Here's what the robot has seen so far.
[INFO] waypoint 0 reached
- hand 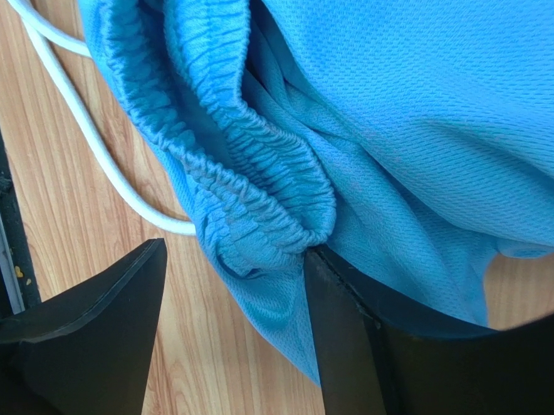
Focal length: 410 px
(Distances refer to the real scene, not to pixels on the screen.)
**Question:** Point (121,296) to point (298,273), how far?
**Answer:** about 8 cm

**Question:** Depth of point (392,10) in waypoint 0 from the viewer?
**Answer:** about 12 cm

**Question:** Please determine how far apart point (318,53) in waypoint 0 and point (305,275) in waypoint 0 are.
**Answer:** about 7 cm

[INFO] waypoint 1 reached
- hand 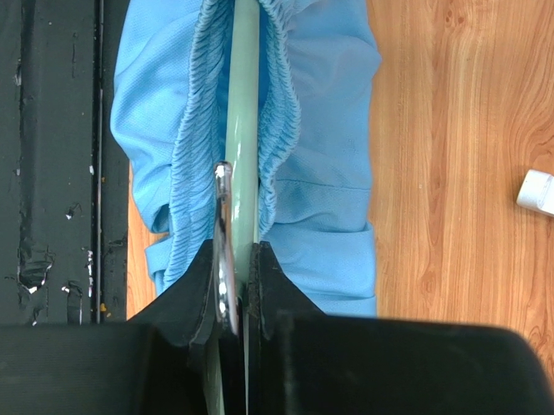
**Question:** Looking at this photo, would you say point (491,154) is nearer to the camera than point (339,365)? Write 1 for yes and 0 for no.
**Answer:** 0

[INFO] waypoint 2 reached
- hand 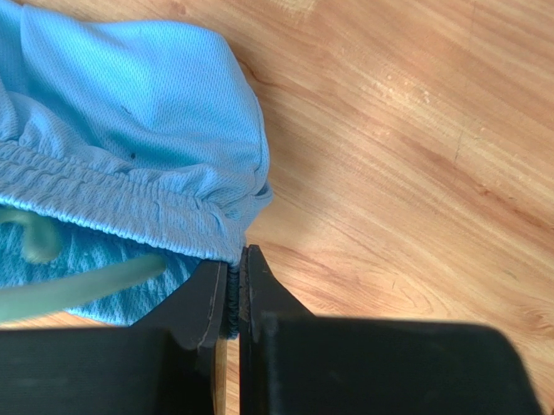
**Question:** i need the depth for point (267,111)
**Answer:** about 24 cm

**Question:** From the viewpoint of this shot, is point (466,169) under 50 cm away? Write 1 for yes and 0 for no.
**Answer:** 1

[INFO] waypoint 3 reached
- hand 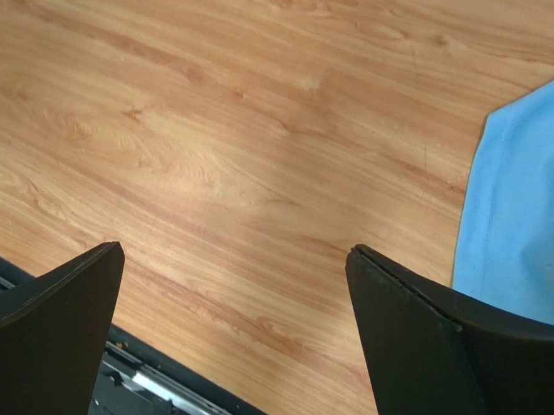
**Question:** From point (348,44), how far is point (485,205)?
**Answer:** about 18 cm

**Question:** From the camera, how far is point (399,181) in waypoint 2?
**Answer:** about 25 cm

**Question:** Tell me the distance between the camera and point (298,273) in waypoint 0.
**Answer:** about 16 cm

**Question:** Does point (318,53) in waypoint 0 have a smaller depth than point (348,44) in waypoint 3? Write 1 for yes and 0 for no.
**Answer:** 1

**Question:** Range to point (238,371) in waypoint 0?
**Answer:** about 21 cm

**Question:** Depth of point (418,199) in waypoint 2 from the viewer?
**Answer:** about 25 cm

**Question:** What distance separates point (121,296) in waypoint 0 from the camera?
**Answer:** about 9 cm

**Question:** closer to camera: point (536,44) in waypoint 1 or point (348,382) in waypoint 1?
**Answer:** point (348,382) in waypoint 1

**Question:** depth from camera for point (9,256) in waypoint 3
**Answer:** about 41 cm

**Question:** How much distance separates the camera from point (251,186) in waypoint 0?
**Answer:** about 13 cm

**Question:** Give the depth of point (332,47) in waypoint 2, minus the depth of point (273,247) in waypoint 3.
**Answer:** -15 cm

